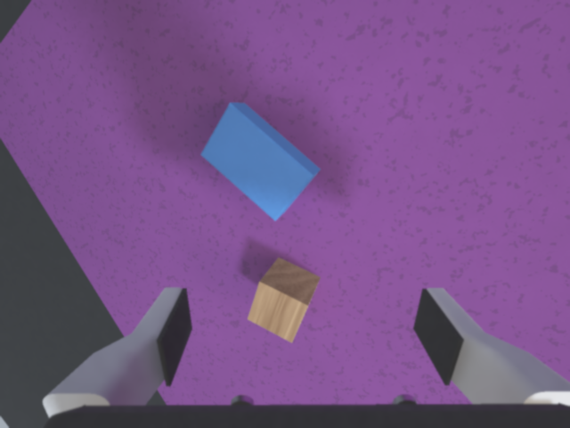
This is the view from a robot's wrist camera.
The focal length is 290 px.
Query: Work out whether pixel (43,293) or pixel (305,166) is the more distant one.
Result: Pixel (43,293)
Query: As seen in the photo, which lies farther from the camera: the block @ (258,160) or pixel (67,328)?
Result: Pixel (67,328)
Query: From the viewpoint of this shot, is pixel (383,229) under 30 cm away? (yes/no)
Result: Yes
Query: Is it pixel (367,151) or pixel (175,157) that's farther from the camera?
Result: Pixel (175,157)
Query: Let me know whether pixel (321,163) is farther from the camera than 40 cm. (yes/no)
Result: No
